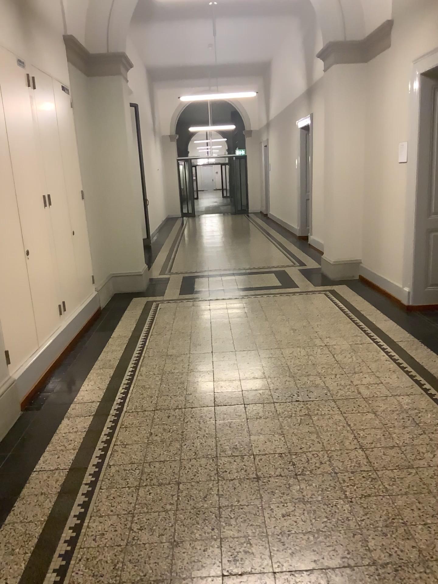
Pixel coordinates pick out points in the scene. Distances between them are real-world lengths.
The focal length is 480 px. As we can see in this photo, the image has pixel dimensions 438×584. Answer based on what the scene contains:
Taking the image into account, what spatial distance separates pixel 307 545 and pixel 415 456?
88 centimetres

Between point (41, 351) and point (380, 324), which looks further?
point (380, 324)

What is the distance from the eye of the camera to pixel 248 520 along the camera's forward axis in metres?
2.15

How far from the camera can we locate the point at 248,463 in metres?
2.57

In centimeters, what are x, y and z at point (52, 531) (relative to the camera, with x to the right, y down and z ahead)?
(-74, 109, 216)

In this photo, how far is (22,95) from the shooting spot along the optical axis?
12.0 ft

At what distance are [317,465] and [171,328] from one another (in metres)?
2.49

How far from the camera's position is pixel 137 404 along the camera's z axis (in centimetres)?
331

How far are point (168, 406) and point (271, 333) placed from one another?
1577 mm

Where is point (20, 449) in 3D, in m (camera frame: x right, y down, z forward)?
(-1.16, 0.96, 2.84)

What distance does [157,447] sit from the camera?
2775 millimetres

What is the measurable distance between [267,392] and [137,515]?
4.57 feet

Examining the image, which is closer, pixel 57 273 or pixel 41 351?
pixel 41 351

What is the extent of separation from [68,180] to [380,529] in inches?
165

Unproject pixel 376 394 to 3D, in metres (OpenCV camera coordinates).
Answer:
(1.06, 0.73, 3.24)

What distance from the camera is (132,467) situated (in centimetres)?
260

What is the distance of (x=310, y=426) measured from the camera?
2893mm

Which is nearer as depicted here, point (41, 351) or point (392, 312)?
point (41, 351)

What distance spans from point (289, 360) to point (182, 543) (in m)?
2.06

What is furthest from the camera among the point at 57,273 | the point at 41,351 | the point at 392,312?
the point at 392,312

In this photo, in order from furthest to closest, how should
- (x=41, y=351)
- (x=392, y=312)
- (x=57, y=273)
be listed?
(x=392, y=312)
(x=57, y=273)
(x=41, y=351)

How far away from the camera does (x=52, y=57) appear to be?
15.3 ft

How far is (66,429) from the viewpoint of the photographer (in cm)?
301
